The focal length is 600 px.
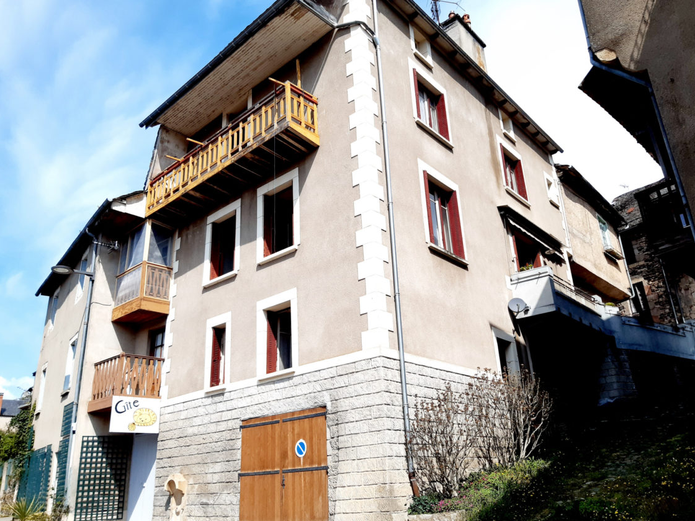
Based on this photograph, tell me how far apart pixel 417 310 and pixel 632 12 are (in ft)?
20.0

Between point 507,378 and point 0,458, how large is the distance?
19.1 m

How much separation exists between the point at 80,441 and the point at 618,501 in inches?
493

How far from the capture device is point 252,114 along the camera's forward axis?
542 inches

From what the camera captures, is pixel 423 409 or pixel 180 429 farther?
pixel 180 429

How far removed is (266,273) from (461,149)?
6135 mm

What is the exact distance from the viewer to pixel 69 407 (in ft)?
55.9

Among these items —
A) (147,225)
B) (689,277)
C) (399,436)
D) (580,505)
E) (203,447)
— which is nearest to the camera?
(580,505)

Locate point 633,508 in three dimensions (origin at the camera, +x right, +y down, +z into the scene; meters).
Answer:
(3.95, 3.42, 8.34)

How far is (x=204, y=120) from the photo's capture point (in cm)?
1715

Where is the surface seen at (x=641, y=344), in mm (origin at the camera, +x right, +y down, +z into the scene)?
(9030, 2584, 18576)

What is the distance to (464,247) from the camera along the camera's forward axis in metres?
13.8

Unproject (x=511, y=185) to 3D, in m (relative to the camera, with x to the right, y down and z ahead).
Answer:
(4.91, -2.26, 18.06)

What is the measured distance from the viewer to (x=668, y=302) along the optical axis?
80.7ft

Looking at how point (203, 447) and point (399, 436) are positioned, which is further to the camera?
point (203, 447)

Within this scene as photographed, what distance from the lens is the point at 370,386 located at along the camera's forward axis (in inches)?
407

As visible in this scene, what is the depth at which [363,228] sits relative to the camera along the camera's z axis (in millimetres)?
11370

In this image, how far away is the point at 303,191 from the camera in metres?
13.0

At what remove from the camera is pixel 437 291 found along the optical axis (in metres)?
12.4

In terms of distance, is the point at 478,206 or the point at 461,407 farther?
the point at 478,206

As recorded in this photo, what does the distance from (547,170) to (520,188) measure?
2.97 metres

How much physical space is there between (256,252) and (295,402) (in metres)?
3.69

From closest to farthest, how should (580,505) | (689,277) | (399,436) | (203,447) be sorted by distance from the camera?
1. (580,505)
2. (399,436)
3. (203,447)
4. (689,277)
